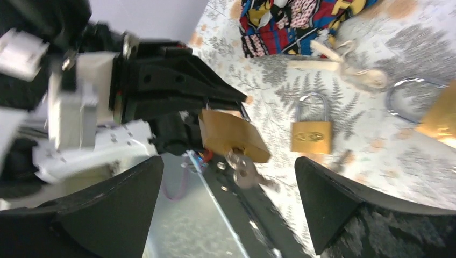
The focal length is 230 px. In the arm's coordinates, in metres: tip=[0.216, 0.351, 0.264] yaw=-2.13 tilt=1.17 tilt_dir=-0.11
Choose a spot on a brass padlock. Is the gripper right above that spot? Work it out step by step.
Brass padlock: at (311, 131)
Going straight down, the gripper lands at: (361, 156)
Gap right in the image ≈ -0.066 m
Gap up in the image ≈ 0.039 m
Image right, in the arm's axes = (cos(yaw), sin(yaw)) = (cos(-2.13), sin(-2.13)) = (-0.531, -0.848)
Image up, in the arm's axes = (-sin(yaw), cos(yaw)) = (0.848, -0.531)
Move = gap right · image right + gap up · image up = -0.066 · (-0.531, -0.848) + 0.039 · (0.848, -0.531) = (0.068, 0.035) m
Goal = tip + move = (0.216, 0.351) + (0.068, 0.035) = (0.284, 0.386) m
Length of the move = √(0.068² + 0.035²) = 0.076 m
Lined up (within 0.02 m)? 0.076 ≥ 0.02, so no
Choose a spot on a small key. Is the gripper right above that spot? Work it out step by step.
Small key: at (337, 165)
Going straight down, the gripper lands at: (361, 156)
Gap right in the image ≈ -0.033 m
Gap up in the image ≈ -0.013 m
Image right, in the arm's axes = (cos(yaw), sin(yaw)) = (cos(-2.13), sin(-2.13)) = (-0.531, -0.848)
Image up, in the arm's axes = (-sin(yaw), cos(yaw)) = (0.848, -0.531)
Move = gap right · image right + gap up · image up = -0.033 · (-0.531, -0.848) + (-0.013) · (0.848, -0.531) = (0.006, 0.035) m
Goal = tip + move = (0.216, 0.351) + (0.006, 0.035) = (0.222, 0.386) m
Length of the move = √(0.006² + 0.035²) = 0.036 m
Lined up (within 0.02 m)? 0.036 ≥ 0.02, so no
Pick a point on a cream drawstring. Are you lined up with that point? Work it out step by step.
Cream drawstring: at (368, 80)
Going straight down, the gripper lands at: (361, 156)
Gap right in the image ≈ 0.016 m
Gap up in the image ≈ 0.106 m
Image right, in the arm's axes = (cos(yaw), sin(yaw)) = (cos(-2.13), sin(-2.13)) = (-0.531, -0.848)
Image up, in the arm's axes = (-sin(yaw), cos(yaw)) = (0.848, -0.531)
Move = gap right · image right + gap up · image up = 0.016 · (-0.531, -0.848) + 0.106 · (0.848, -0.531) = (0.081, -0.070) m
Goal = tip + move = (0.216, 0.351) + (0.081, -0.070) = (0.297, 0.281) m
Length of the move = √(0.081² + (-0.070)²) = 0.107 m
Lined up (within 0.02 m)? 0.107 ≥ 0.02, so no
